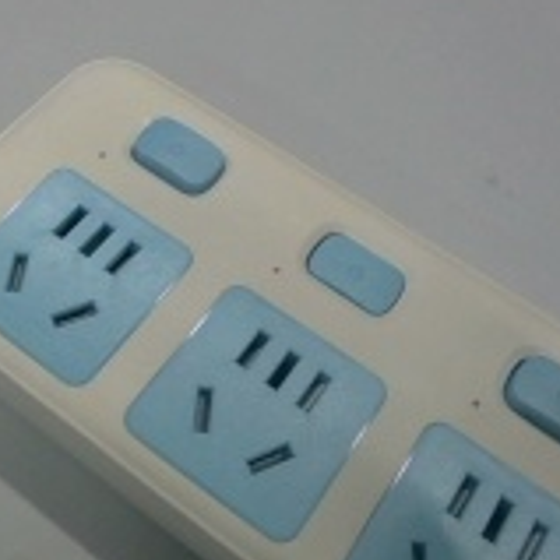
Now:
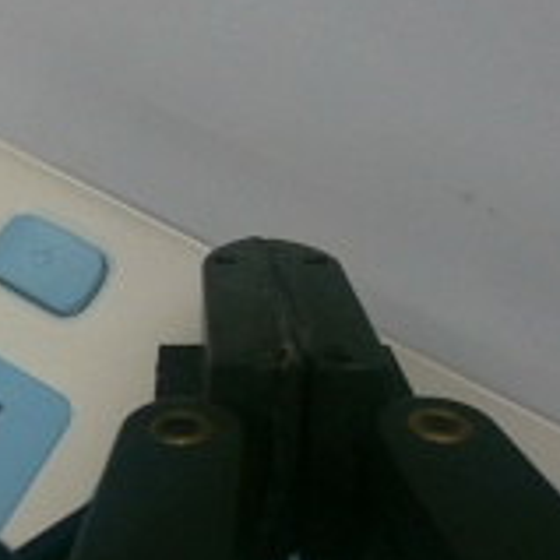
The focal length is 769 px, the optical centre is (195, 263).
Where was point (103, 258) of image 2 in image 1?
[223, 156]
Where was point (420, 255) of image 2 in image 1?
[453, 217]
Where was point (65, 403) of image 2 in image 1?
[188, 252]
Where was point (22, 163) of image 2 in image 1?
[165, 85]
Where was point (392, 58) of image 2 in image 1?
[444, 70]
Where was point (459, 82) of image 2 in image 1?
[495, 95]
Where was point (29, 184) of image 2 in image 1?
[170, 100]
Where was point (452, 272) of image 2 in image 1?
[477, 233]
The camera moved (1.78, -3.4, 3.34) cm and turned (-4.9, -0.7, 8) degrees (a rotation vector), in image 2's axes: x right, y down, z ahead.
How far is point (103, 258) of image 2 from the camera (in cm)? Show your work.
In image 1: (223, 156)
Lens distortion: small
Corrected for the turn = (223, 156) rotated by (4.9, 0.7, -8) degrees = (213, 85)
Shift in y = 85 - 258 = -173 px
Pixels from centre = 85 - 263 = -178 px
Depth = (focal length * move down - pixels from centre * move ahead) / shift = (769 * (-3.4) - (-178) * 3.34) / (-173) = (-2614.6 - (-594.52)) / (-173) = -2020.08 / (-173) = 11.7 cm
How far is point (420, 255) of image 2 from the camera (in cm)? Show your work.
In image 1: (453, 217)
Lens distortion: small
Corrected for the turn = (453, 217) rotated by (4.9, 0.7, -8) degrees = (453, 114)
Shift in y = 114 - 255 = -141 px
Pixels from centre = 114 - 263 = -149 px
Depth = (focal length * move down - pixels from centre * move ahead) / shift = (769 * (-3.4) - (-149) * 3.34) / (-141) = (-2614.6 - (-497.66)) / (-141) = -2116.94 / (-141) = 15.0 cm
